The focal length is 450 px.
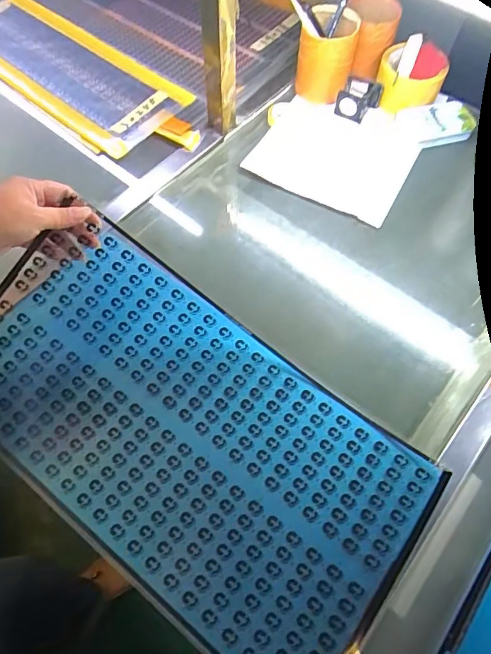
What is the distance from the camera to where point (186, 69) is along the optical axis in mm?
793

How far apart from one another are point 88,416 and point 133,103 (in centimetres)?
48.7

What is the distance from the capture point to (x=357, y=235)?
0.582 m

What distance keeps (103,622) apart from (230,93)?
42.92 inches

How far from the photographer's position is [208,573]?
1.345ft

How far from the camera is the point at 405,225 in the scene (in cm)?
60.4

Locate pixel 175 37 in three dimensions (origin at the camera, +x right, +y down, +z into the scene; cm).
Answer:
(-13.2, -54.6, 84.3)

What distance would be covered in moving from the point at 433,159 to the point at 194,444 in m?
0.526

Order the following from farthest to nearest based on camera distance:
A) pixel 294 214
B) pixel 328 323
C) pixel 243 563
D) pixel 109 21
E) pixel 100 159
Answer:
pixel 100 159 > pixel 109 21 > pixel 294 214 > pixel 328 323 > pixel 243 563

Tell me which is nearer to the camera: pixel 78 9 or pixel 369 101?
pixel 369 101

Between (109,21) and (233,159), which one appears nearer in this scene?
(233,159)

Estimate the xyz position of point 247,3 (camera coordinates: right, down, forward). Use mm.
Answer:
(4, -585, 808)

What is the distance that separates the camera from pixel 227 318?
50.8cm

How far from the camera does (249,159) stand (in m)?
0.647

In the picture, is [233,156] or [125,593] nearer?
[233,156]

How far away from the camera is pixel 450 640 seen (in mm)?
382

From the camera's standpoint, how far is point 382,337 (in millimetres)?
525

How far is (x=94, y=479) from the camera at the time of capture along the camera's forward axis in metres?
0.447

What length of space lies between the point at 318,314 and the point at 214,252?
17.4 cm

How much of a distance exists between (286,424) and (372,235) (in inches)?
10.92

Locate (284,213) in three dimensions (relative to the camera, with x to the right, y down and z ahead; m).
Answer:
(0.054, -0.155, 0.610)

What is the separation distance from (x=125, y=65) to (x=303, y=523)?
2.441 ft

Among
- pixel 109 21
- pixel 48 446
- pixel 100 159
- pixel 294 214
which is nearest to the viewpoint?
pixel 48 446
